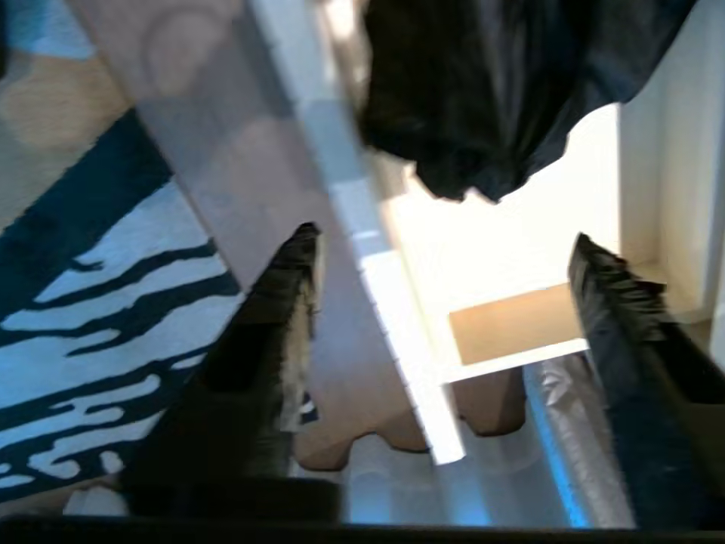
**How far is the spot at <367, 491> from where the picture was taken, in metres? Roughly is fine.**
about 0.89 metres

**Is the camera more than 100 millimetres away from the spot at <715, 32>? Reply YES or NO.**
YES

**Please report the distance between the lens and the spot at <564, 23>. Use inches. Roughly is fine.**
about 9 inches

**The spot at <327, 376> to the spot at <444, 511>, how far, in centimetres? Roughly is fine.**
about 31 centimetres

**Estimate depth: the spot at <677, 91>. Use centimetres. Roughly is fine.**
about 29 centimetres

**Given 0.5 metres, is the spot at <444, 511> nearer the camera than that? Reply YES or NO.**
NO

